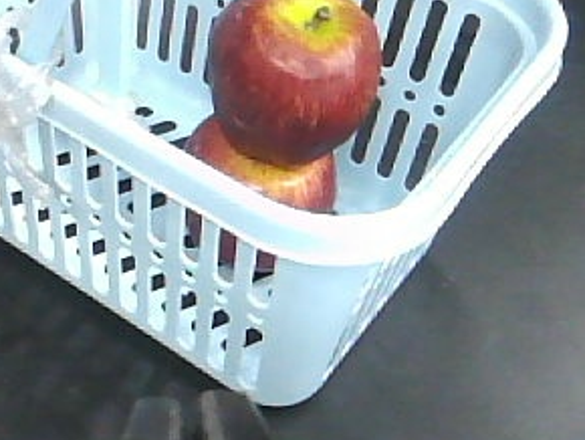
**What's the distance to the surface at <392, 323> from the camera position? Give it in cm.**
Around 48.6 centimeters.

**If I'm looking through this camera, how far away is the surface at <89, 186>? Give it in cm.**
Around 40.4 centimeters.

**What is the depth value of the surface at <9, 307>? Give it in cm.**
Around 45.6 centimeters.

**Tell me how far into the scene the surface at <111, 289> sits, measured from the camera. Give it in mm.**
Around 433 millimeters.

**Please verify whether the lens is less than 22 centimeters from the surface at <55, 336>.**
No.

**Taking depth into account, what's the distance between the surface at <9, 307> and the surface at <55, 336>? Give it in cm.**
Around 2.8 centimeters.

